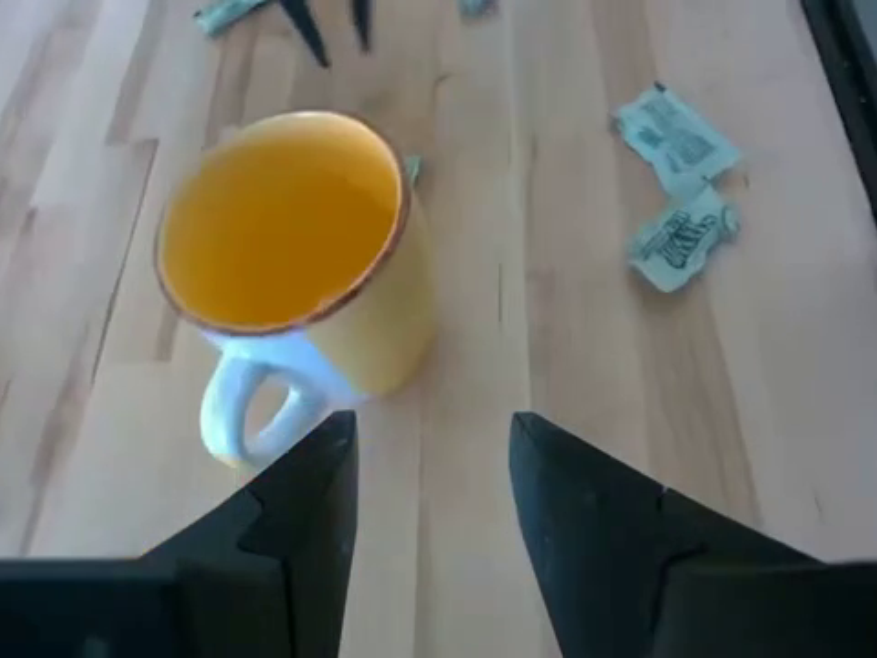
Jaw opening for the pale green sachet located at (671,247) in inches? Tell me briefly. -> It's about 1.1 inches across.
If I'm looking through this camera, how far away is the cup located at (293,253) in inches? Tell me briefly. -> It's 9.1 inches away.
